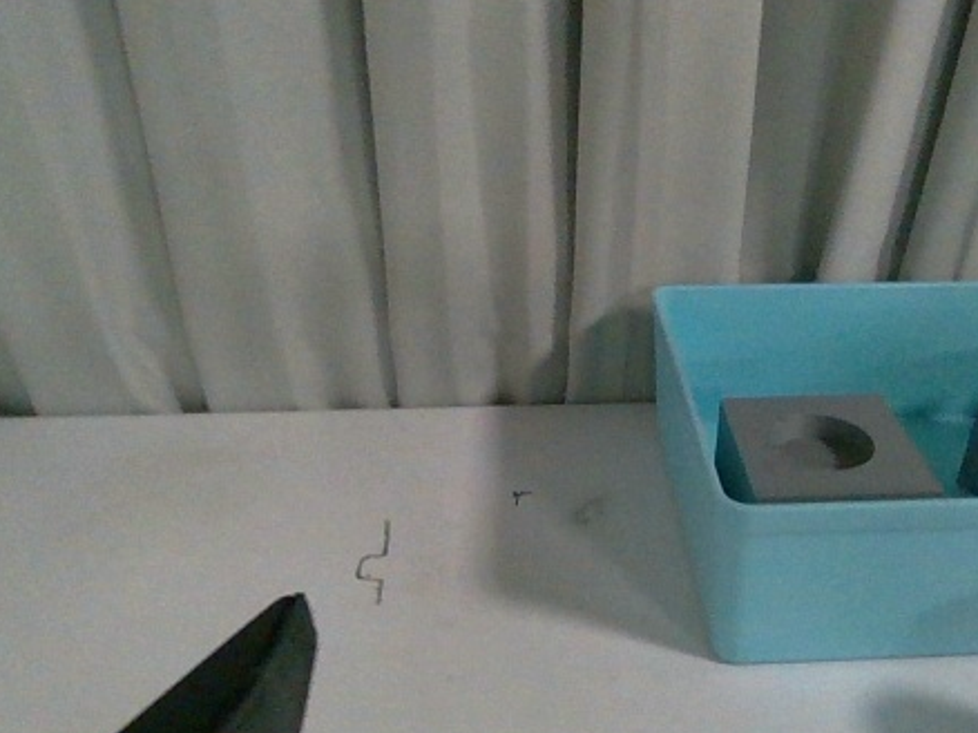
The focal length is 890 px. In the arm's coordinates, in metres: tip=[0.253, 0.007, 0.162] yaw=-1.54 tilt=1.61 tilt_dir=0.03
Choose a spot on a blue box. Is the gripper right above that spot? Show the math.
Blue box: at (813, 582)
Going straight down, the gripper lands: below the image
Gap right in the image ≈ 0.111 m
Gap up in the image ≈ 0.240 m
Image right, in the arm's axes = (cos(yaw), sin(yaw)) = (cos(-1.54), sin(-1.54)) = (0.031, -1.000)
Image up, in the arm's axes = (-sin(yaw), cos(yaw)) = (1.000, 0.031)
Move = gap right * image right + gap up * image up = 0.111 * (0.031, -1.000) + 0.240 * (1.000, 0.031) = (0.243, -0.104) m
Target = tip + move = (0.253, 0.007) + (0.243, -0.104) = (0.496, -0.097) m
Length of the move = sqrt(0.243^2 + (-0.104)^2) = 0.264 m
Lined up (within 0.02 m)? 0.264 >= 0.02, so no
